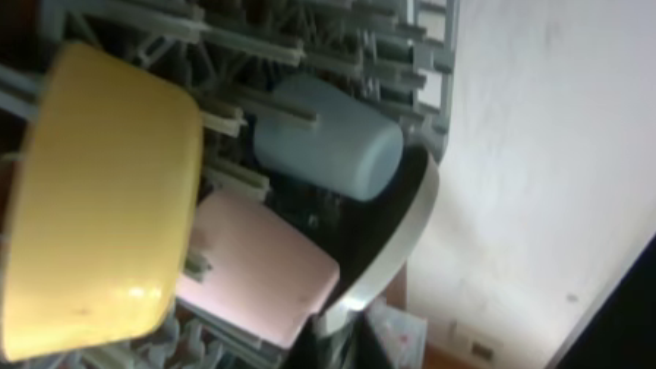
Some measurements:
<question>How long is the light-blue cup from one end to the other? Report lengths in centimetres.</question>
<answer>10.0 cm.</answer>
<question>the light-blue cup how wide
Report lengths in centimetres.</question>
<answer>6.6 cm.</answer>
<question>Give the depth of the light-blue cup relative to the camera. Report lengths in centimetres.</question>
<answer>30.4 cm.</answer>
